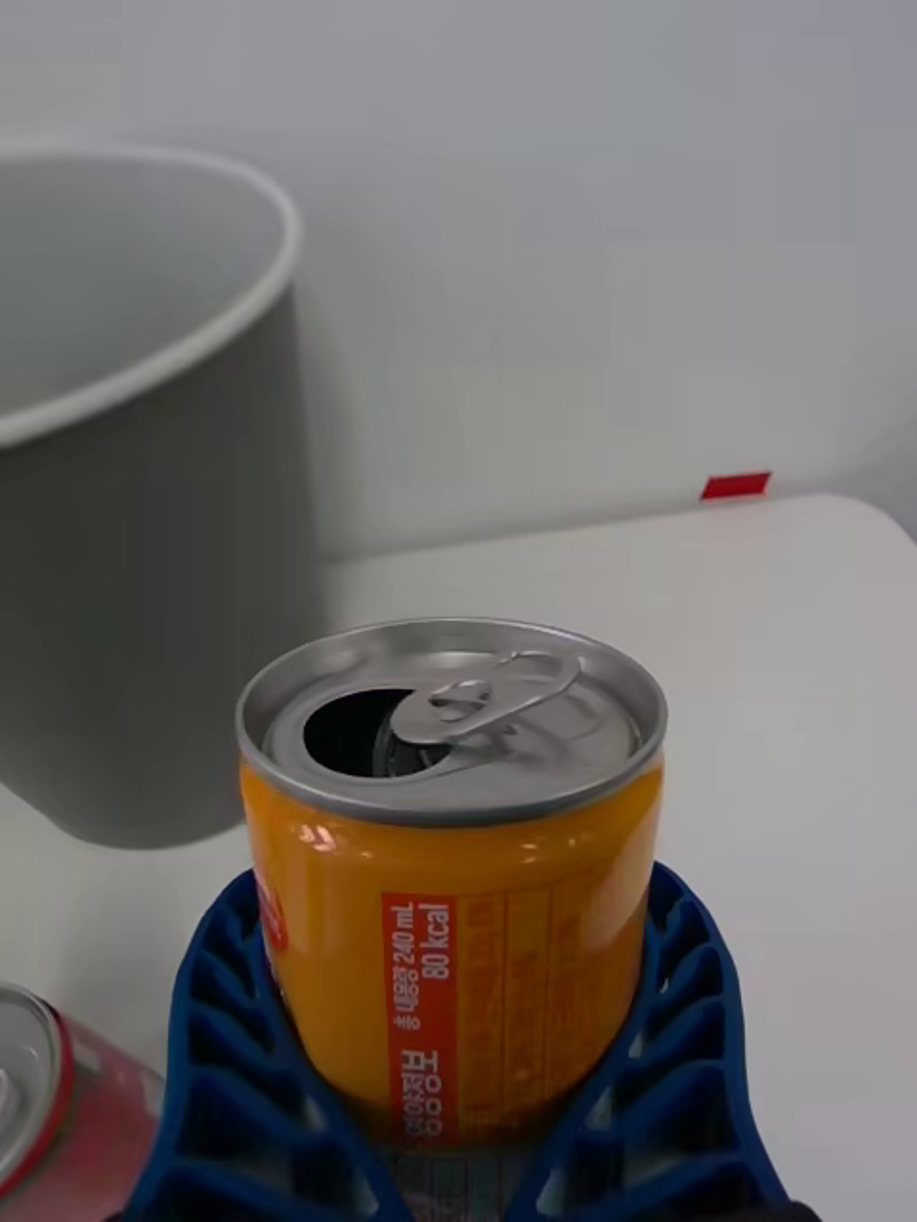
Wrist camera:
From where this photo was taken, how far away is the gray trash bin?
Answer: The gray trash bin sits about 21.4 centimeters away.
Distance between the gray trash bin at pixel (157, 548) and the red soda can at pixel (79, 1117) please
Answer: It's about 15.5 centimeters.
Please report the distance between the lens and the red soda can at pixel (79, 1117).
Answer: That's 19.8 centimeters.
